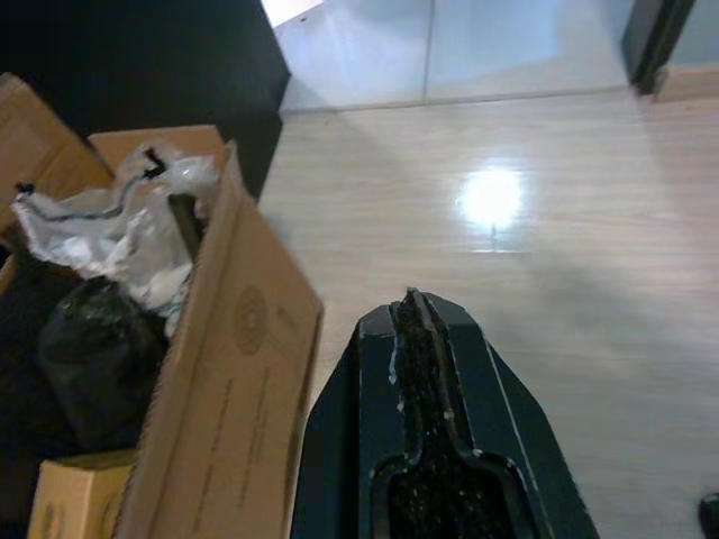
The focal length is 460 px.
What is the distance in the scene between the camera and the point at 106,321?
0.437m

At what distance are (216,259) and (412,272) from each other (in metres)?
0.430

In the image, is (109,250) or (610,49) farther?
(610,49)

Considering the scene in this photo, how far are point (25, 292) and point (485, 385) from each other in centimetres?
49.1

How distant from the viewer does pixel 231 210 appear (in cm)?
47.9

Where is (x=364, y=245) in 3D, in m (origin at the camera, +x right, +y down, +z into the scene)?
(0.002, -0.043, 0.856)

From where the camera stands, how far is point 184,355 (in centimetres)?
38.7

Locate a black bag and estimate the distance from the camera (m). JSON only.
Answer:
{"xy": [94, 358], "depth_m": 0.427}

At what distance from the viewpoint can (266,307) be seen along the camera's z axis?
0.572 meters

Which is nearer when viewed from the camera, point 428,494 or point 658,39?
point 428,494

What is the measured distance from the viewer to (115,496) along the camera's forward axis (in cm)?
38.0

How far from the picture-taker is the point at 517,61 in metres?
0.998

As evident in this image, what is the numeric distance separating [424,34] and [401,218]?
0.540 meters

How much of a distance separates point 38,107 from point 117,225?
0.516 ft

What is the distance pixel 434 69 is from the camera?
104.4 centimetres

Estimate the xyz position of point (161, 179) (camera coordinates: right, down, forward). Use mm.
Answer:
(-184, -81, 417)

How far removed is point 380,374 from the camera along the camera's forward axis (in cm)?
7.1
